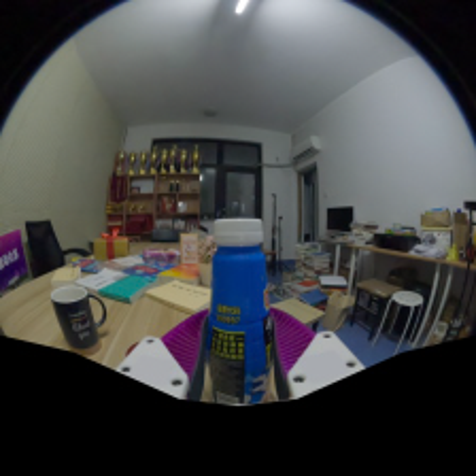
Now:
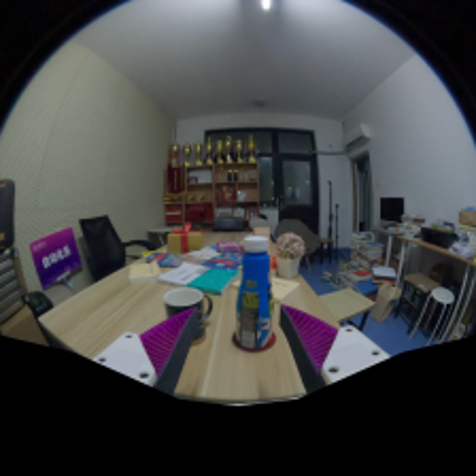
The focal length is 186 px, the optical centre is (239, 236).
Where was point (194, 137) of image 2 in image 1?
[141, 145]
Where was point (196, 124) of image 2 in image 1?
[144, 132]
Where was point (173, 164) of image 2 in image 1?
[117, 172]
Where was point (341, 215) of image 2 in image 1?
[284, 227]
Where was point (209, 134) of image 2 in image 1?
[156, 143]
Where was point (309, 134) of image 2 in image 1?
[256, 147]
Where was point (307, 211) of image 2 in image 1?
hidden
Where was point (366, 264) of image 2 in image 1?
[312, 274]
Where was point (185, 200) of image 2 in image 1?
[127, 210]
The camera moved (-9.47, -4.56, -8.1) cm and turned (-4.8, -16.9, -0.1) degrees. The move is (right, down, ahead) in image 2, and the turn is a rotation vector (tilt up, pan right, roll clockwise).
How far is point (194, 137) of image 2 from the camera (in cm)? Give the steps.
Match in image 1: (141, 145)
Lens distortion: too large to triangulate
Depth by eye ≈ 342.8 cm
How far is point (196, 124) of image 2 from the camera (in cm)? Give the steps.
Match in image 1: (144, 132)
Lens distortion: too large to triangulate
Depth by eye ≈ 337.6 cm
